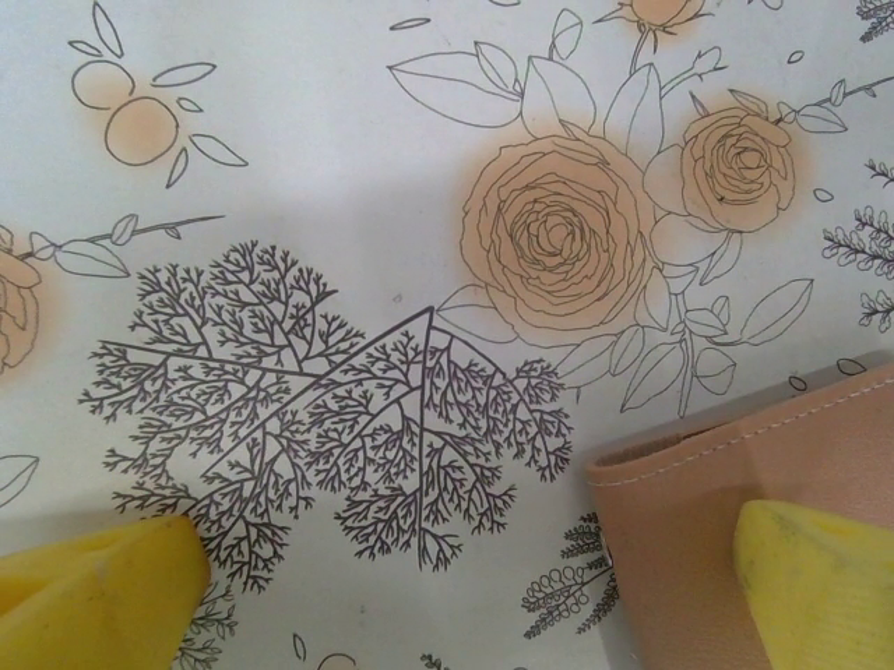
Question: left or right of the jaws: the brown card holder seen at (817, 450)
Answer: Right, as far as I can tell.

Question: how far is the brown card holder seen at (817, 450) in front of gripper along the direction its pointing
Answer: Around 1.1 cm to go.

